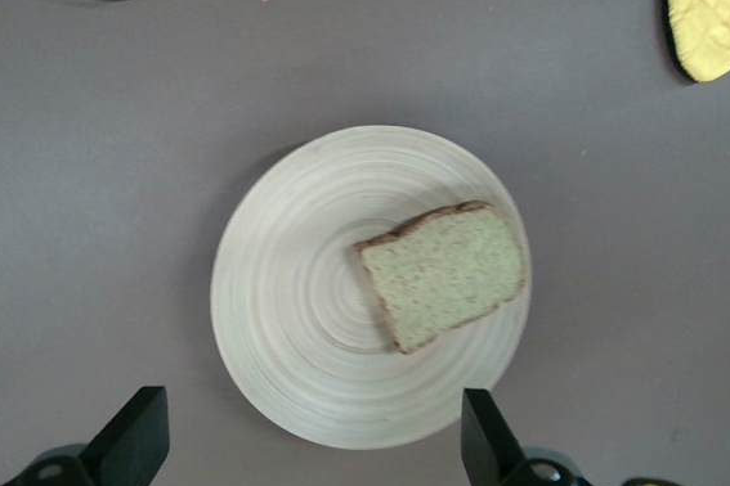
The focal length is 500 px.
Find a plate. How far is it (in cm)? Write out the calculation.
Position in the image: (309, 352)
Endpoints: (371, 126), (371, 448)
Apparent size = 448 - 126 = 322 px
Real size ~ 30.1 cm
Distance = focal length * real size / apparent size = 500 * 30.1 / 322 = 46.7 cm
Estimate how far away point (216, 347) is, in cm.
46.5
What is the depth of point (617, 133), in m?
0.538
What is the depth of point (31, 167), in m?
0.408
